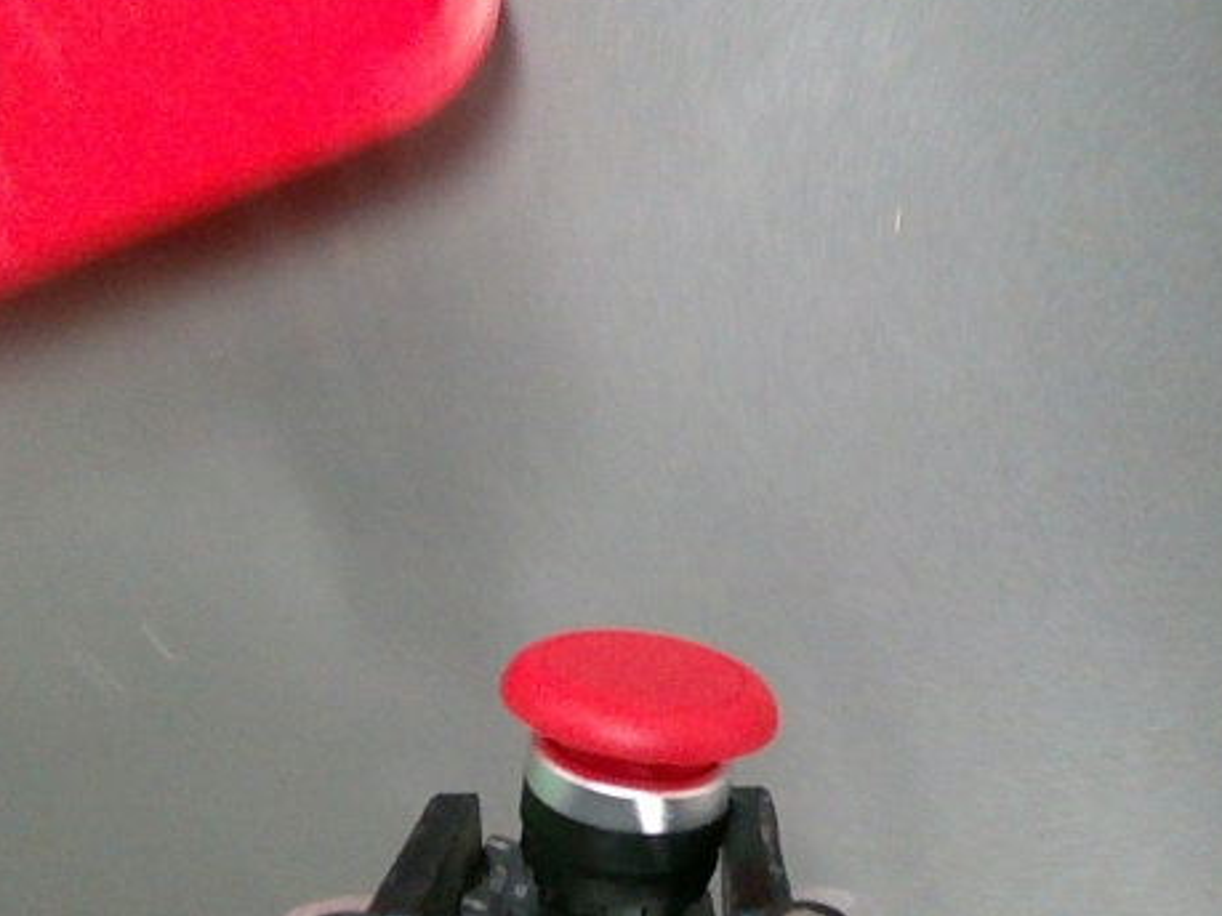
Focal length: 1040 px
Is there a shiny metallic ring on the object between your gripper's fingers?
Yes, it has a shiny silver ring.

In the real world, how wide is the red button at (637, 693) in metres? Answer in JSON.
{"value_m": 0.038}

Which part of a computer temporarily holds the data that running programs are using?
The RAM.

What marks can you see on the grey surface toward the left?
There are a few faint, light scratch-like streaks on it.

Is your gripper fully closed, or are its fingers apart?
My gripper's fingers are apart, with an object between them.

